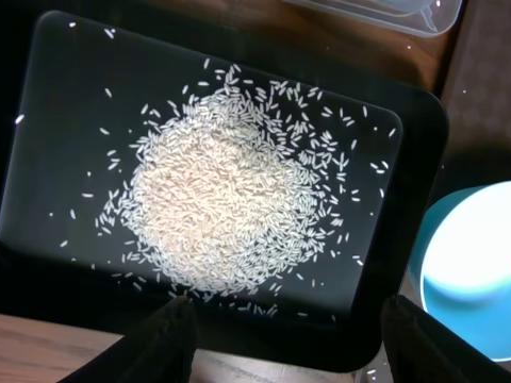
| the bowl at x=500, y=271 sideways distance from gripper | right 0.167 m |
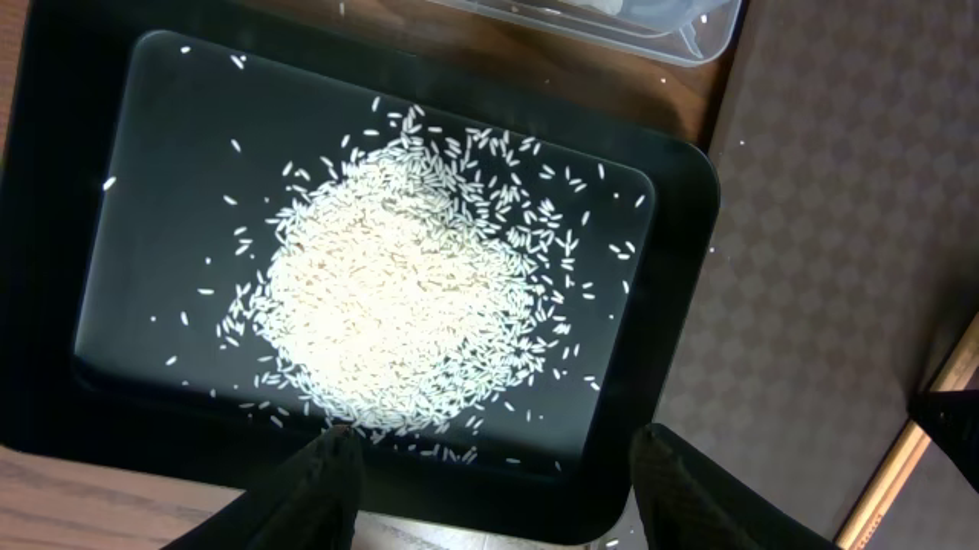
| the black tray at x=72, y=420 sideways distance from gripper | left 0.179 m |
